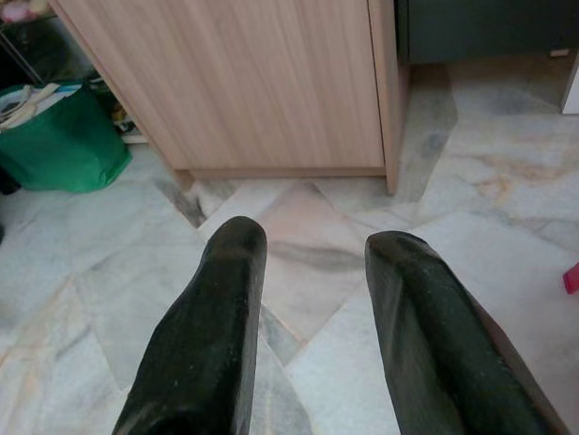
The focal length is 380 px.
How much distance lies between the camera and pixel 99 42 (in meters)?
0.737

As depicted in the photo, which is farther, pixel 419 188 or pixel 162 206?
pixel 162 206

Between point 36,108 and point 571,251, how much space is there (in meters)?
1.372

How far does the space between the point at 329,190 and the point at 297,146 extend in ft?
0.513

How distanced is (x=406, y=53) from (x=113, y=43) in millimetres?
573

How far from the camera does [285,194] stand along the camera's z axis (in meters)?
0.951

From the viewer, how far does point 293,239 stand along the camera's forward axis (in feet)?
2.827

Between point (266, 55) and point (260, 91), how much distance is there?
0.257 ft

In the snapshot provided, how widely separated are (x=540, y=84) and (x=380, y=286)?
1.114 metres

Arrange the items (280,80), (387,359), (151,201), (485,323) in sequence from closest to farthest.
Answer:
(485,323) → (387,359) → (280,80) → (151,201)

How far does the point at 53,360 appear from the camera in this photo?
84.7 cm

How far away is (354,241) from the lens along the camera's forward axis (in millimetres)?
815

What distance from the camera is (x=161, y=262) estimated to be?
930 millimetres

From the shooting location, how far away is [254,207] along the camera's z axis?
0.952 metres

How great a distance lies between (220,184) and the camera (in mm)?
1039

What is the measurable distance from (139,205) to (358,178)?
2.038ft

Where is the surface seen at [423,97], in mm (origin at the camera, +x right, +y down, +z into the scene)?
(365, -327, 1043)

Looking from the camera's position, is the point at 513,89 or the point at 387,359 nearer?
the point at 387,359

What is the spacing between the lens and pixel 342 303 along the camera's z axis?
0.738 metres

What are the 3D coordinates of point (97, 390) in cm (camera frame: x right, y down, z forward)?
(-39.3, 35.3, 77.4)

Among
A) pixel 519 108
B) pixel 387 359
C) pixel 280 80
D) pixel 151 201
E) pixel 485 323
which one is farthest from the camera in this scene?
pixel 151 201

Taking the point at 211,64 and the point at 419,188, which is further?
the point at 419,188

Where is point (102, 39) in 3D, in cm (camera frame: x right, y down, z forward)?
(-35.7, -33.9, 72.9)
